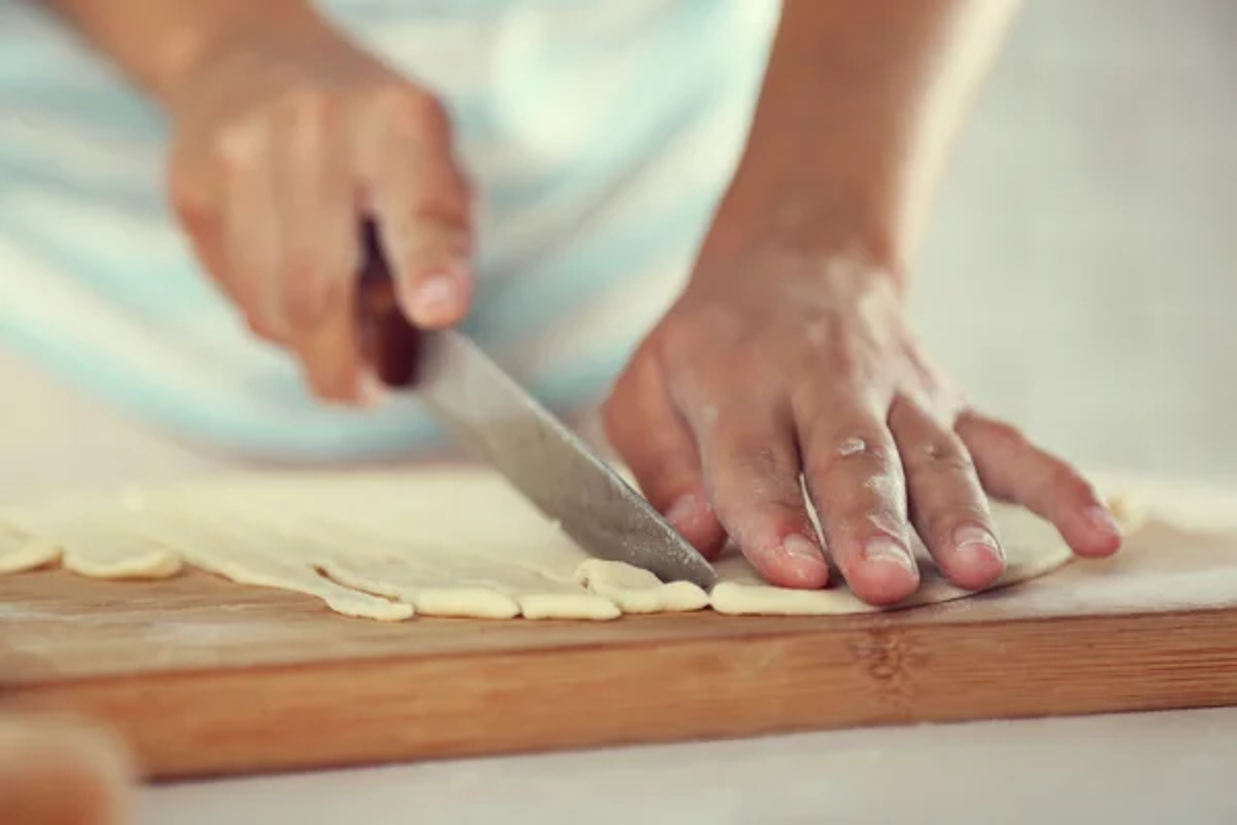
Any idea how far the point at (662, 40) is from the knife at (516, 436)? Round it. Reply in plain English. Answer: Roughly 28 centimetres in a straight line.
Looking at this photo, what's the depth of the point at (124, 405)? Round it. Reply in plain English. Answer: 96 centimetres, roughly.
Determine whether the knife at (516, 436) is positioned farther from the camera than the point at (627, 271). Write 1 for yes and 0 for no. Answer: 0
The point at (662, 40) — depth? Round it. Reply in plain English. Answer: 97 centimetres, roughly.
Quick one: depth of the point at (1052, 677)? Round it. Reply in plain English. Answer: 64 centimetres or so.
